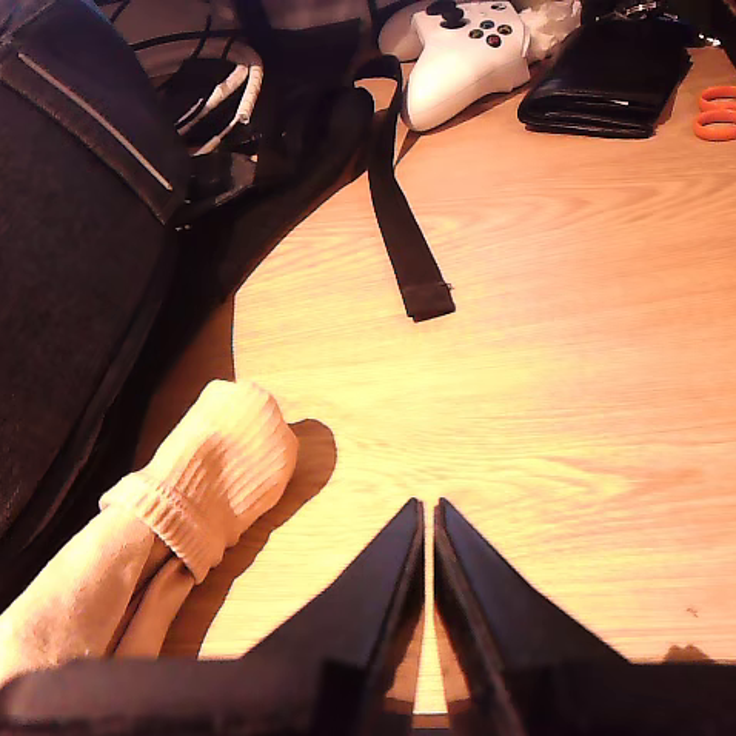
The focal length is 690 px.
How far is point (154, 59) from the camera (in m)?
0.558
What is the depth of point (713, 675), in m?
0.056
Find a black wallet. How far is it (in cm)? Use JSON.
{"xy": [613, 77], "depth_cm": 43.5}
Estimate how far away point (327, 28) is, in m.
0.548
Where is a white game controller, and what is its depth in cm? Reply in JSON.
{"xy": [470, 45], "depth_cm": 46.7}
